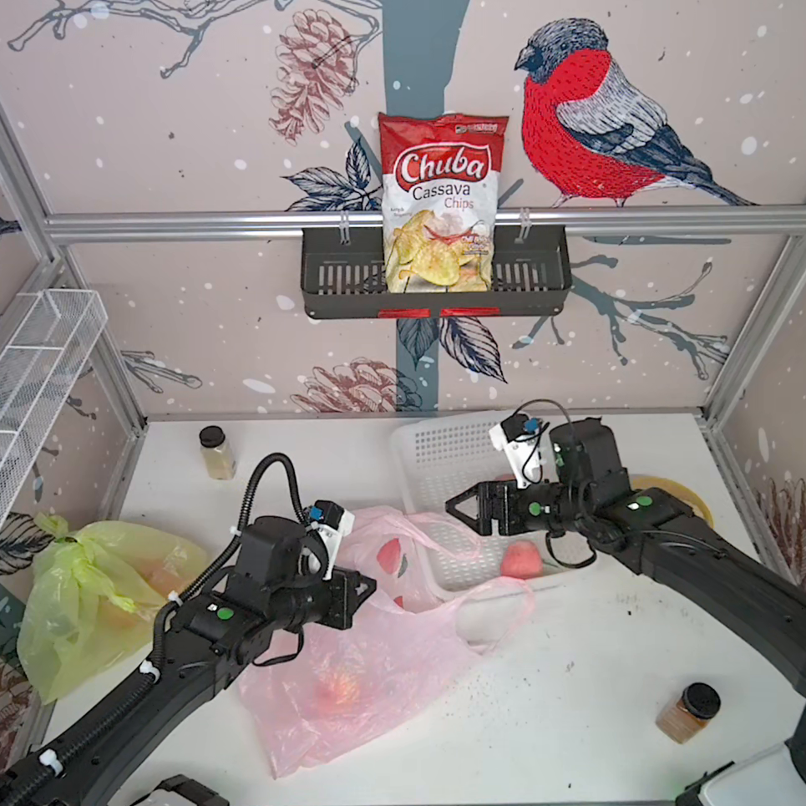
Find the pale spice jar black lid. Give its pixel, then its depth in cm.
(212, 437), 106.8 cm
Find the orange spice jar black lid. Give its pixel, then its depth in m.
(702, 702), 0.757 m
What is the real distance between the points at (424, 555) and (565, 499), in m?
0.277
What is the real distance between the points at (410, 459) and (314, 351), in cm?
29.4
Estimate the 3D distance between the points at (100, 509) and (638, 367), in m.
1.091
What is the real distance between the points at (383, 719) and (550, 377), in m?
0.743
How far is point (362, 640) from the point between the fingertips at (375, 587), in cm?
8.1
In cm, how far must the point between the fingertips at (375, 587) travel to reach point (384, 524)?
10.2
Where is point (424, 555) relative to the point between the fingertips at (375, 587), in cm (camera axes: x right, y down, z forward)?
7.0, -2.9, 9.8
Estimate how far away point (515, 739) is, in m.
0.845
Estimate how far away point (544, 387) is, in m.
1.246
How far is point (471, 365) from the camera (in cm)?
121.2
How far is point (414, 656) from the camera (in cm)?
82.5
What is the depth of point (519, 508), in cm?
72.9
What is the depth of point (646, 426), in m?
1.219
